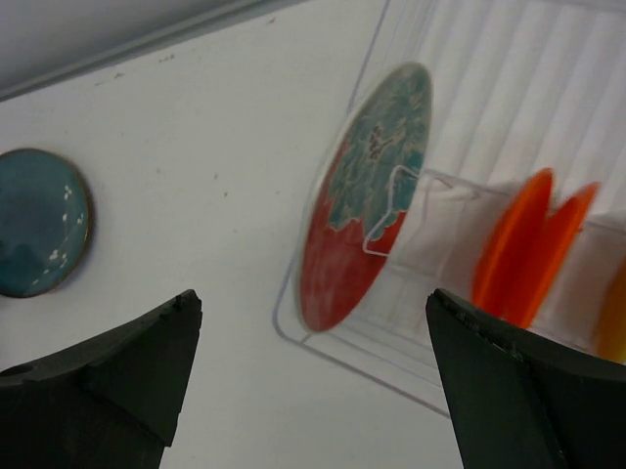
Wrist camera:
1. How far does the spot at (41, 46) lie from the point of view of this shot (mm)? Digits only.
526
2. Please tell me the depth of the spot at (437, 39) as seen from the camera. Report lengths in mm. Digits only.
394
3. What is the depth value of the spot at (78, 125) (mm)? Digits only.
542
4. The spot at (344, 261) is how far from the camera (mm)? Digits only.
313
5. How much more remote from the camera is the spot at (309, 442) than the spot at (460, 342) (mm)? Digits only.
329
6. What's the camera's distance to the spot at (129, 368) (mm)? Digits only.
91
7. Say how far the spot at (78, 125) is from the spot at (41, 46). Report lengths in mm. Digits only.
114
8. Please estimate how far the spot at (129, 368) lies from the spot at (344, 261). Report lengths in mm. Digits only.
232
